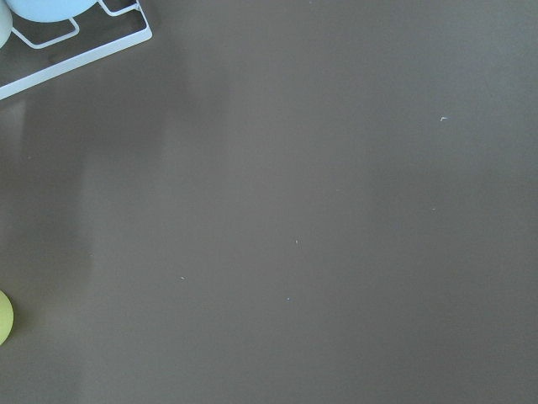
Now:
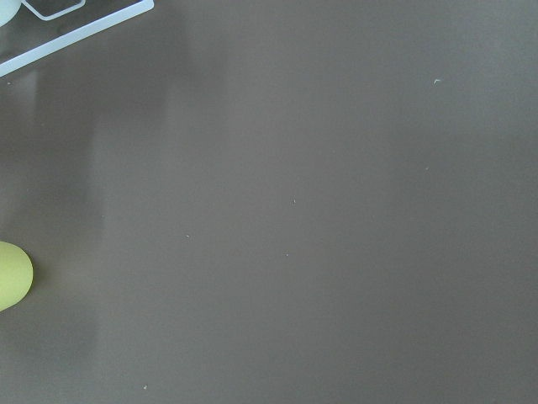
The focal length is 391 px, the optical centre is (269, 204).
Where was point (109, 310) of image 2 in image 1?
[95, 358]
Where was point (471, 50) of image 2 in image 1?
[474, 90]
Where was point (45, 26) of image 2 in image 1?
[36, 54]
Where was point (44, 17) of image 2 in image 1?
[34, 45]
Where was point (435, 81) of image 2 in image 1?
[439, 120]
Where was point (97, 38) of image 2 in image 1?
[91, 68]
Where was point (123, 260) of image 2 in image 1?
[112, 304]
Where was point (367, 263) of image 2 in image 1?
[371, 308]
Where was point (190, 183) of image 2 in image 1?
[186, 221]
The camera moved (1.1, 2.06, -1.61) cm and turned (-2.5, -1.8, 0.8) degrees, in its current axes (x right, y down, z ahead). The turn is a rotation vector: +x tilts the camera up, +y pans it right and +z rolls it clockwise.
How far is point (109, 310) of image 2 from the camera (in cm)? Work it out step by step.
In image 1: (95, 358)
Lens distortion: small
With the camera's turn undone = (95, 358) rotated by (2.5, 1.8, -0.8) degrees = (114, 339)
Parallax in y = 339 - 310 = 29 px
Pixels from centre = 339 - 204 = 135 px
Depth = (focal length × move down - pixels from centre × move ahead) / parallax = (391 × 2.06 - 135 × (-1.61)) / 29 = (805.46 - (-217.35)) / 29 = 1022.81 / 29 = 35.3 cm
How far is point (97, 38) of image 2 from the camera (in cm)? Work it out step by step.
In image 1: (91, 68)
Lens distortion: small
With the camera's turn undone = (91, 68) rotated by (2.5, 1.8, -0.8) degrees = (101, 53)
Parallax in y = 53 - 38 = 15 px
Pixels from centre = 53 - 204 = -151 px
Depth = (focal length × move down - pixels from centre × move ahead) / parallax = (391 × 2.06 - (-151) × (-1.61)) / 15 = (805.46 - 243.11) / 15 = 562.35 / 15 = 37.5 cm
